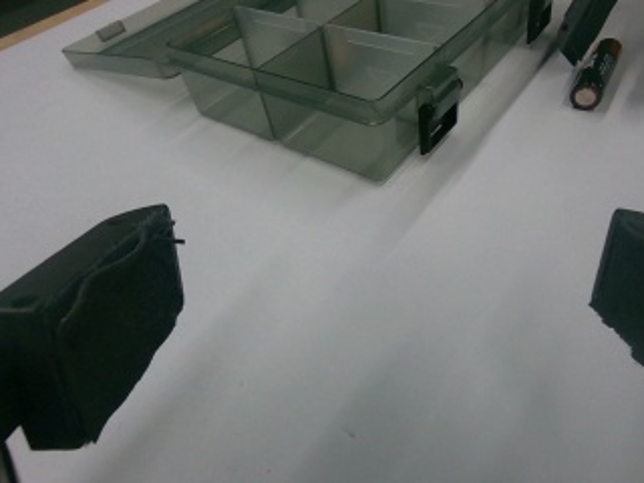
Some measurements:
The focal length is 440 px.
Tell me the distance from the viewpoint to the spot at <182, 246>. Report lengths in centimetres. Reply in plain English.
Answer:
The camera is 18.6 cm from the spot at <182, 246>.
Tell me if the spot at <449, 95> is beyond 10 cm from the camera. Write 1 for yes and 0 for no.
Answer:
1
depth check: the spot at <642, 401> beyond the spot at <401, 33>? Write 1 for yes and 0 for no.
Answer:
0
